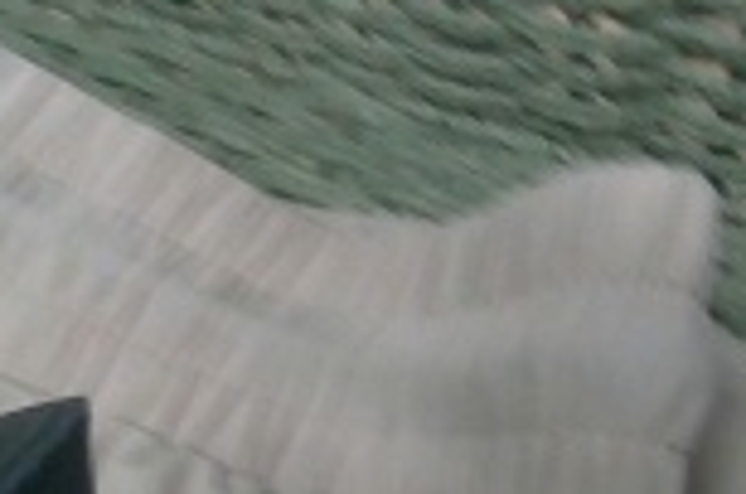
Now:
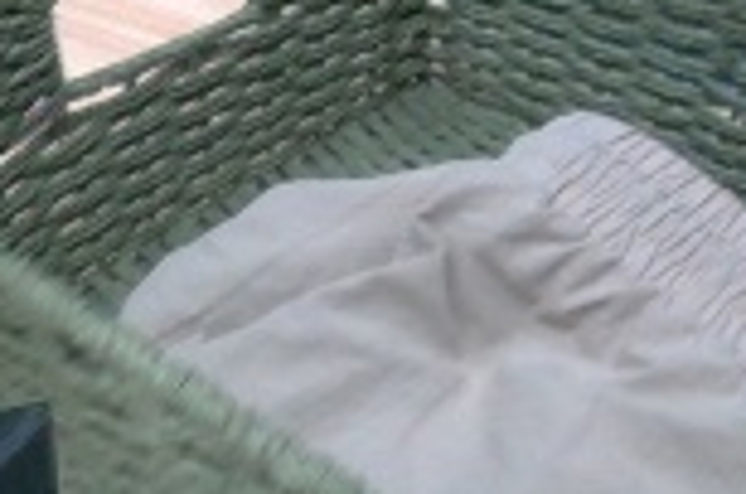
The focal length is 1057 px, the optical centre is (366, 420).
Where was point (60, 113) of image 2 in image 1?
out of view
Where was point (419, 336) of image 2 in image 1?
out of view
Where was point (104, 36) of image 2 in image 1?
out of view
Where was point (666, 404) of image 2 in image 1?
out of view
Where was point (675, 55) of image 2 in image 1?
out of view
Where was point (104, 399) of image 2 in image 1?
out of view
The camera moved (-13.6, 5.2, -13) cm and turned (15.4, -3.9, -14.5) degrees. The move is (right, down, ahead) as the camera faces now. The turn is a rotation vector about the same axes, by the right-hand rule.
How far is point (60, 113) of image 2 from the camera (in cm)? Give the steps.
Match in image 1: out of view, so can't triangulate
Depth by eye ≈ 31.8 cm
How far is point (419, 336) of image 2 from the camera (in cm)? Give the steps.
Match in image 1: out of view, so can't triangulate
Depth by eye ≈ 29.8 cm
